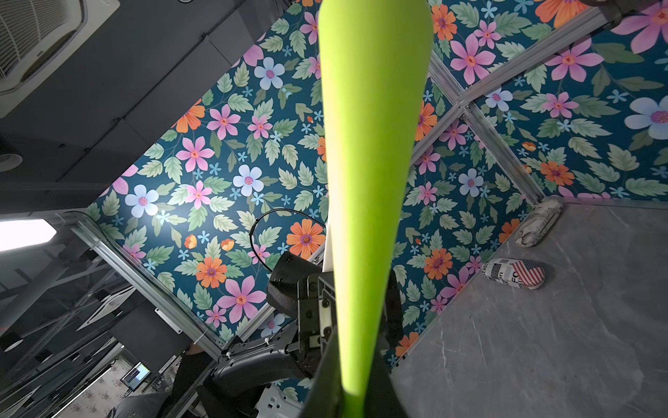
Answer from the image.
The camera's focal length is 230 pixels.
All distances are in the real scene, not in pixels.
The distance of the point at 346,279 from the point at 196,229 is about 30.8 inches.
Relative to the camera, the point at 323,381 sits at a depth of 2.3 inches.
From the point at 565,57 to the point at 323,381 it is 26.7 inches.
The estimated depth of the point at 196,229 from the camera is 27.5 inches.
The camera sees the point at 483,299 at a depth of 25.6 inches.
